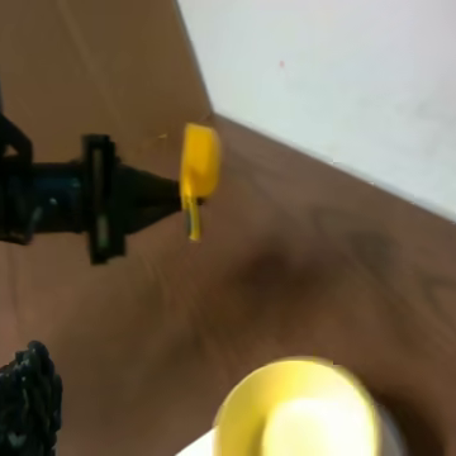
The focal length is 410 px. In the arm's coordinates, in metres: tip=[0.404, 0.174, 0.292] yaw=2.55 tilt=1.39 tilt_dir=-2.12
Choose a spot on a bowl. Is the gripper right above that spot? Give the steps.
Bowl: at (297, 405)
Spot straight below the gripper: below the image
Error right in the image ≈ -0.019 m
Error up in the image ≈ 0.137 m
Image right, in the arm's axes = (cos(yaw), sin(yaw)) = (cos(2.55), sin(2.55)) = (-0.830, 0.558)
Image up, in the arm's axes = (-sin(yaw), cos(yaw)) = (-0.558, -0.830)
Move = error right * image right + error up * image up = -0.019 * (-0.830, 0.558) + 0.137 * (-0.558, -0.830) = (-0.061, -0.124) m
New position = tip + move = (0.404, 0.174) + (-0.061, -0.124) = (0.343, 0.050) m
Distance to move = sqrt((-0.061)^2 + (-0.124)^2) = 0.138 m
Lined up (within 0.02 m)? 0.138 >= 0.02, so no
